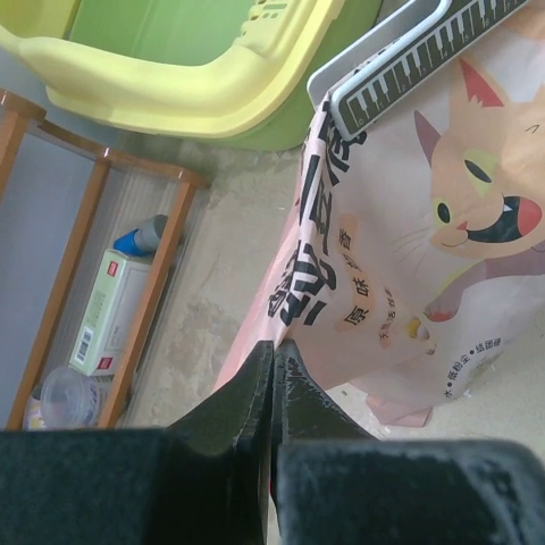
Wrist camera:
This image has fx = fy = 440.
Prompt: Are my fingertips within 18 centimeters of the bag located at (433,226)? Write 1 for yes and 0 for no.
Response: 1

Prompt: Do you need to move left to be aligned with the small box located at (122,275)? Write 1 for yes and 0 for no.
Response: 1

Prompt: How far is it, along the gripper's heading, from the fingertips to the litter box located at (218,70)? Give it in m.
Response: About 0.210 meters.

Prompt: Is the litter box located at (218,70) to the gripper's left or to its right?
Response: Left.

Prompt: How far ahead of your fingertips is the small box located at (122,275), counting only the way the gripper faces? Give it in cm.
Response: About 18.2 centimeters.

